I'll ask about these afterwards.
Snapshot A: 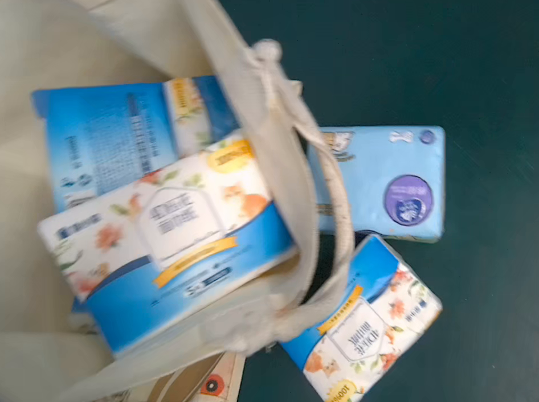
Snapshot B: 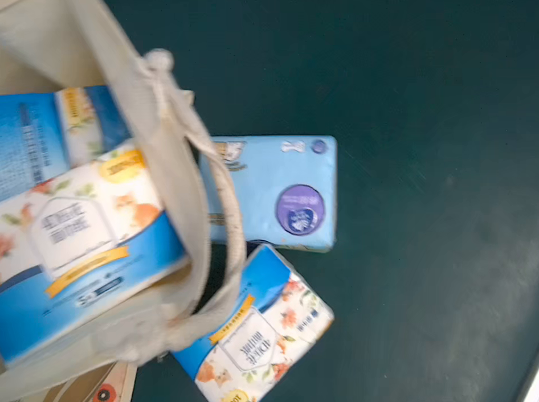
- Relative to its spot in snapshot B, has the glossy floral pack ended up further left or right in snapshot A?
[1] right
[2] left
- 1
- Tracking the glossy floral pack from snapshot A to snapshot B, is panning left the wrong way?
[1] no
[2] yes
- 1
